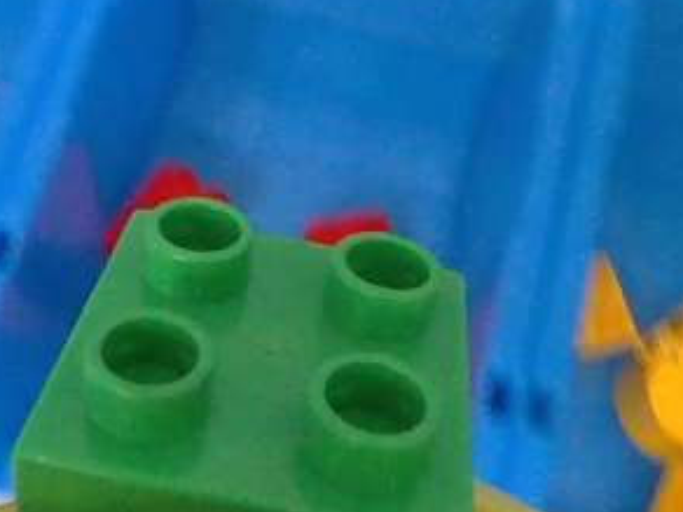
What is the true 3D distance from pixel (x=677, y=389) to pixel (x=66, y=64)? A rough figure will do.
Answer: 23 centimeters
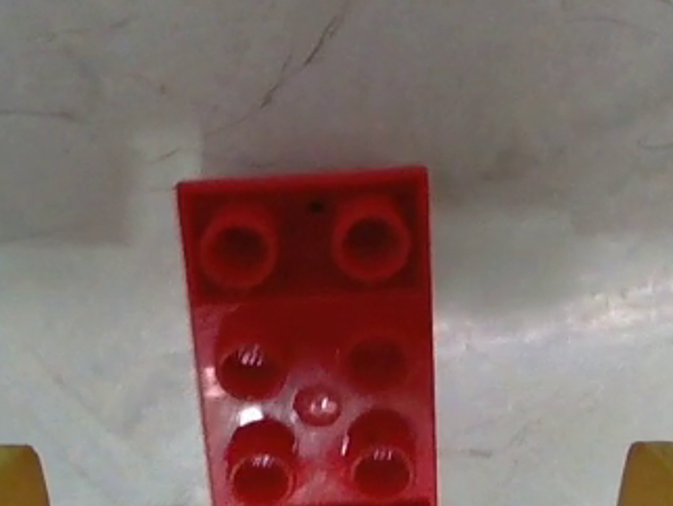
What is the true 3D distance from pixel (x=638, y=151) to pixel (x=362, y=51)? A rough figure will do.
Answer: 4 centimeters
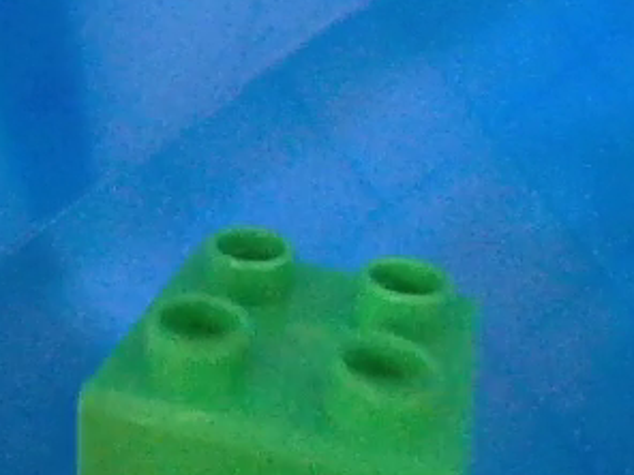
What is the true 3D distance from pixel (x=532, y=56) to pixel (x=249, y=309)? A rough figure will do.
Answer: 14 centimeters
